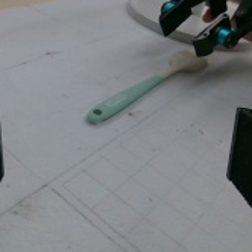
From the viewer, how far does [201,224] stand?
0.658 feet

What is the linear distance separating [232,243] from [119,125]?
11.4cm

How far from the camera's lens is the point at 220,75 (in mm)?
387

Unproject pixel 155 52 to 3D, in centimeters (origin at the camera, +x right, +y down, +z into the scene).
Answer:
(3.4, -8.9, 39.8)

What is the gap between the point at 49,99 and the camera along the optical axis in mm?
268

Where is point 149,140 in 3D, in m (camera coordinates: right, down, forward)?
(0.017, 0.011, 0.255)

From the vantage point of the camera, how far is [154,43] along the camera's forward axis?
1.380 ft

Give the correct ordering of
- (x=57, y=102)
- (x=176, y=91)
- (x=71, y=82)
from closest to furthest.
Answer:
(x=57, y=102) < (x=71, y=82) < (x=176, y=91)

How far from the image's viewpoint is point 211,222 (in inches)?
8.01

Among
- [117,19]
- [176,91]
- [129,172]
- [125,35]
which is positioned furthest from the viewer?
[117,19]

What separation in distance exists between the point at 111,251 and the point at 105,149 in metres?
0.08

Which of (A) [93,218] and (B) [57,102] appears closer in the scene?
(A) [93,218]

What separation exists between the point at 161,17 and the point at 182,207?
220mm

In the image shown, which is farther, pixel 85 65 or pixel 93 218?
pixel 85 65

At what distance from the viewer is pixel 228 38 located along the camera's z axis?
0.32 meters

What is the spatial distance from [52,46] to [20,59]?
0.05 metres

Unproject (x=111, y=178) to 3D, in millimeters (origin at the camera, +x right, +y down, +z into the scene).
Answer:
(-10, 33, 212)

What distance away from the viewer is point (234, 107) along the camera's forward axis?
33.1cm

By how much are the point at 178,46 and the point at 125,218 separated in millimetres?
292

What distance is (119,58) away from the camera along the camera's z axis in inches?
14.32

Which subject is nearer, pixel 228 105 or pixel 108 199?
pixel 108 199

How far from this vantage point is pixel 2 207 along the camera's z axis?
0.17 meters

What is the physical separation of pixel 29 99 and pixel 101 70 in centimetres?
9.4
